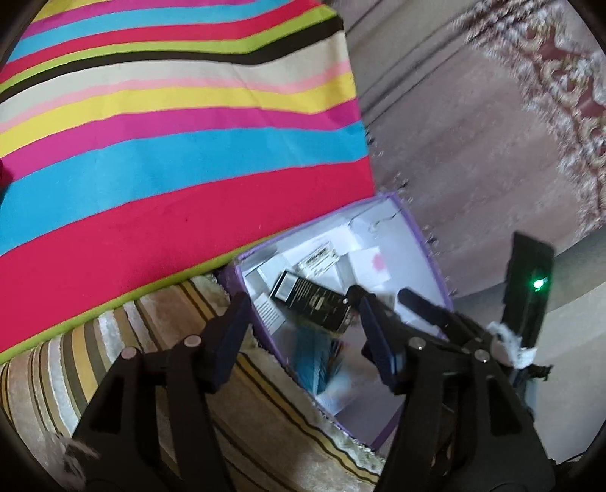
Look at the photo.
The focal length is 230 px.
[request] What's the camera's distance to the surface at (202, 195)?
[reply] Somewhere near 18.4cm.
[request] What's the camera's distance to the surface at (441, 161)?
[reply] Somewhere near 74.7cm.
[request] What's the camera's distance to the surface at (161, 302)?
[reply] Somewhere near 11.8cm.
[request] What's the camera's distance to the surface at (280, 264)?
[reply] Somewhere near 28.6cm.
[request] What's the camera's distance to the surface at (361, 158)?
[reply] Somewhere near 36.8cm.
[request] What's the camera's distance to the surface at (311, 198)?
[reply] Somewhere near 26.5cm.
